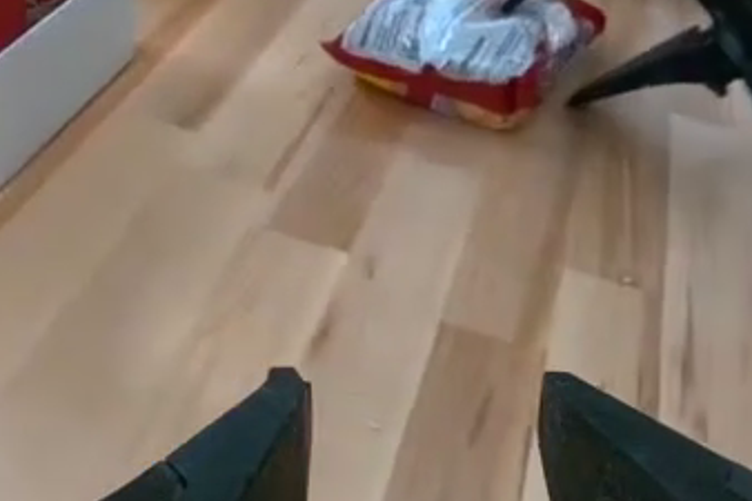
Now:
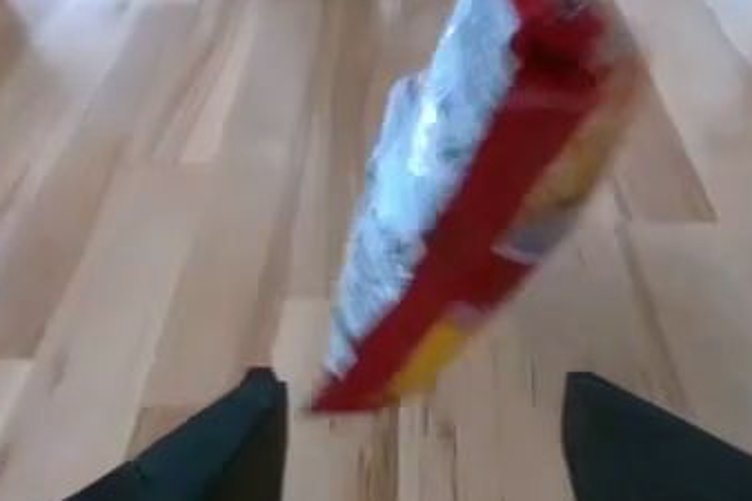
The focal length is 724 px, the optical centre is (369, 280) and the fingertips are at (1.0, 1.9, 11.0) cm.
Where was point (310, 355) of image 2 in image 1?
[586, 323]
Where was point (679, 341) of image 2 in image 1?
out of view
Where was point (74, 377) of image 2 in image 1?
[382, 278]
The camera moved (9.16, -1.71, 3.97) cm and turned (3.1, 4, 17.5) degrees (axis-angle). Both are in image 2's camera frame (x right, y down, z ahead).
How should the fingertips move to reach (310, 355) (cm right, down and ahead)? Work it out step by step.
Same point in image 1: (586, 323)
Lens distortion: small
With the camera's turn undone = (586, 323) rotated by (-3.1, -4, -17.5) degrees = (542, 302)
Shift in x = 542 - 310 = 232 px
Pixels from centre = 542 - 369 = 173 px
Depth = (focal length * move right - pixels from centre * move ahead) / shift = (724 * 9.16 - 173 * 3.97) / 232 = (6631.84 - 686.81) / 232 = 5945.03 / 232 = 25.6 cm
Right of the camera = (x - centre x) * depth / focal length = (310 - 369) * 25.6 / 724 = -2.1 cm
Down from the camera = (y - centre y) * depth / focal length = (355 - 280) * 25.6 / 724 = 2.7 cm
Offset = (right, down, depth) - fingertips = (-2.1, 2.7, 25.6) - (1.0, 1.9, 11.0) = (-3.1, 0.8, 14.6) cm
Would closing now pinch that exact spot? no
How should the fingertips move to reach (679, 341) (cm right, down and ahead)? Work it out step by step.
Same point in image 1: out of view, so can't triangulate
Estimated depth ≈ 25.5 cm
Right of the camera = (x - centre x) * depth / focal length = (679 - 369) * 25.5 / 724 = 10.9 cm
Down from the camera = (y - centre y) * depth / focal length = (341 - 280) * 25.5 / 724 = 2.1 cm
Offset = (right, down, depth) - fingertips = (10.9, 2.1, 25.5) - (1.0, 1.9, 11.0) = (9.9, 0.2, 14.5) cm
Would closing now pinch that exact spot? no
